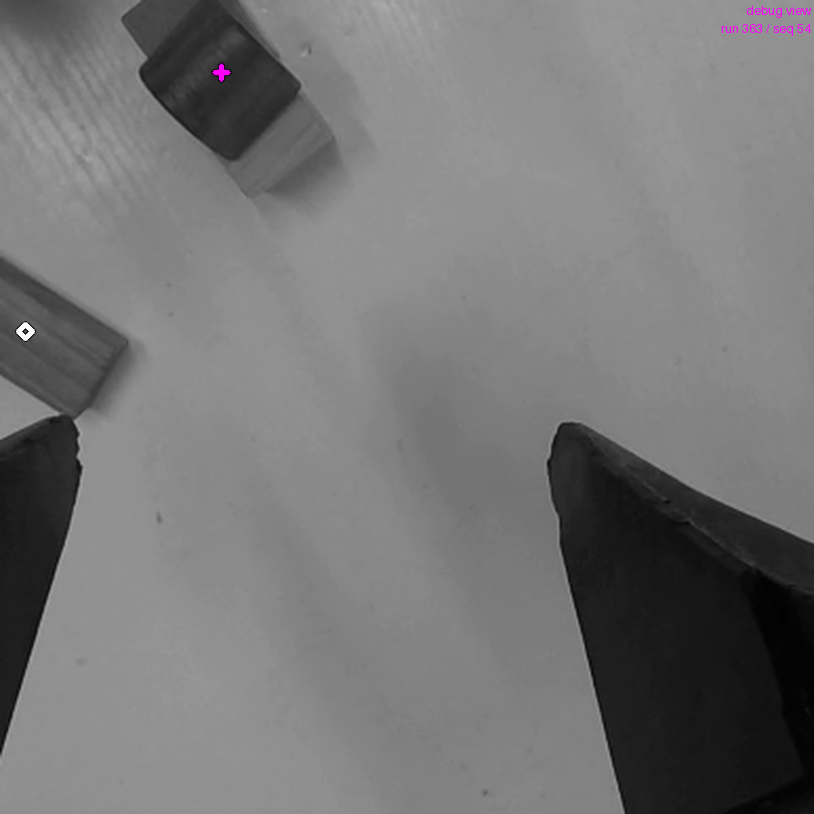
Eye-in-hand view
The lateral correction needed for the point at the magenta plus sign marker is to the left.
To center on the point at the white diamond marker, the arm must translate left.
